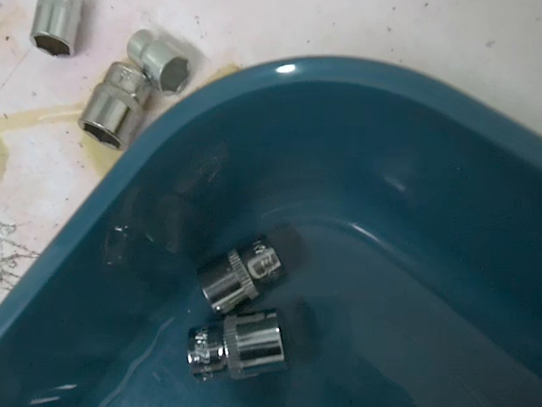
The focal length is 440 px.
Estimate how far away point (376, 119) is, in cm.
9.4
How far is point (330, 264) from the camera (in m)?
0.144
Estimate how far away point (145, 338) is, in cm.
14.8
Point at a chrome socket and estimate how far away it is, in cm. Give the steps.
Pixel: (239, 348)
Opposite edges: (187, 355), (282, 339)
Size in pixels = sqrt((282 - 187)**2 + (355 - 339)**2) = 96 px
True size ~ 3.0 cm
Depth = focal length * true size / size in pixels = 440 * 3.0 / 96 = 13.8 cm
